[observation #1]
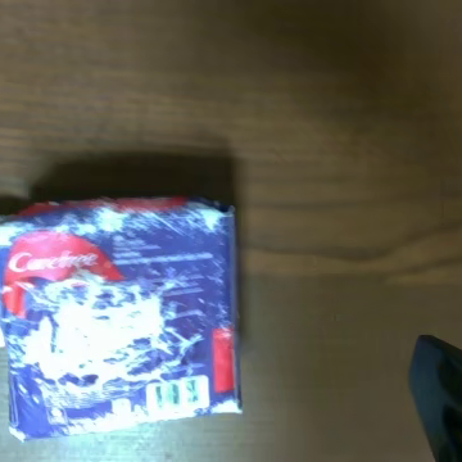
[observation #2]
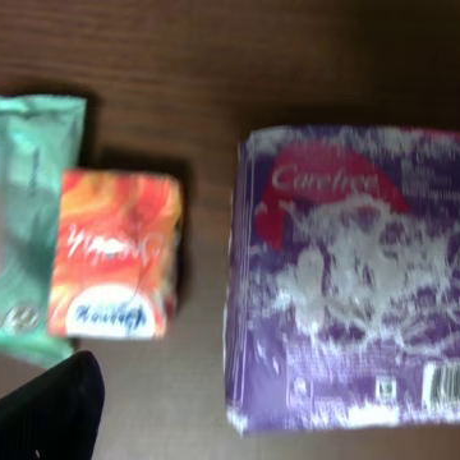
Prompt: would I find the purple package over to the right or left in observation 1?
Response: left

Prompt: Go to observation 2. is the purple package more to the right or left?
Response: right

